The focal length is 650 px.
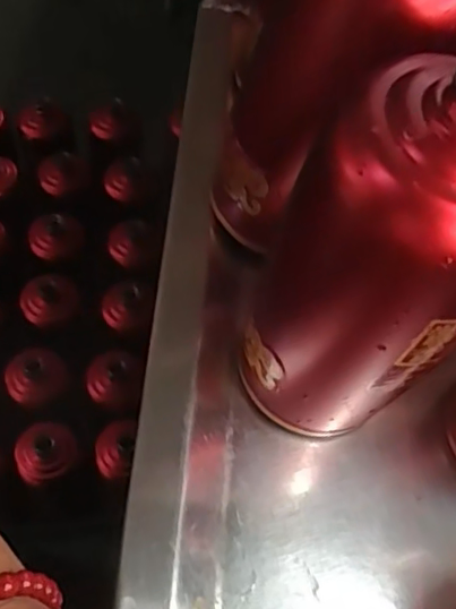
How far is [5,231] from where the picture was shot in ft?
2.876

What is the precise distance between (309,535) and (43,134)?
816mm

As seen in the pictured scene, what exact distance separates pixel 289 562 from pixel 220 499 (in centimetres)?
4.1

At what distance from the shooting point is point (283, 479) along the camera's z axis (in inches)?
12.06

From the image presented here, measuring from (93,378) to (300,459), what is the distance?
49.7 cm

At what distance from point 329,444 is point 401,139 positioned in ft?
0.571

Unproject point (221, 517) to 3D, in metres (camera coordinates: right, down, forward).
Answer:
(-0.003, 0.097, 0.289)

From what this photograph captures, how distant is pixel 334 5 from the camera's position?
0.859 feet

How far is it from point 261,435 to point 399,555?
8.3cm

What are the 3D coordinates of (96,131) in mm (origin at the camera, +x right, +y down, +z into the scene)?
(-196, -253, 965)

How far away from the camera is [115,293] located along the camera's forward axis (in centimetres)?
83.5

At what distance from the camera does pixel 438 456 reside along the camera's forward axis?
343 millimetres

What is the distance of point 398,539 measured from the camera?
303mm

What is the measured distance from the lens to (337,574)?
288 mm

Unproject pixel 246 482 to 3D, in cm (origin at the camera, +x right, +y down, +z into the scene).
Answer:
(0.8, 8.4, 30.1)

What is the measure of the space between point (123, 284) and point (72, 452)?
23.1cm

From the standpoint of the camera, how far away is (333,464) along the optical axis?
31.7 cm

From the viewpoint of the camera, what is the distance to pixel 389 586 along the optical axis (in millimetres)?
290
